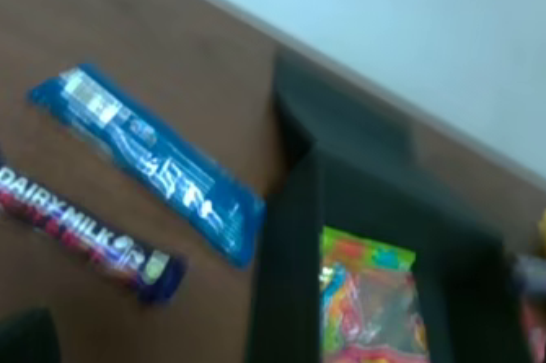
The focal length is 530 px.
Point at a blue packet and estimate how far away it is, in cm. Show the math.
Position in the image: (186, 179)
Edges: (55, 78), (255, 237)
Size in pixels = √((255 - 55)² + (237 - 78)²) = 256 px
Physical size ≈ 17.4 cm
Depth = focal length · physical size / size in pixels = 530 · 17.4 / 256 = 36.0 cm
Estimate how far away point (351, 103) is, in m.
0.61
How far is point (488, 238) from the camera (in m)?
0.46
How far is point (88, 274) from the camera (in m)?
0.32
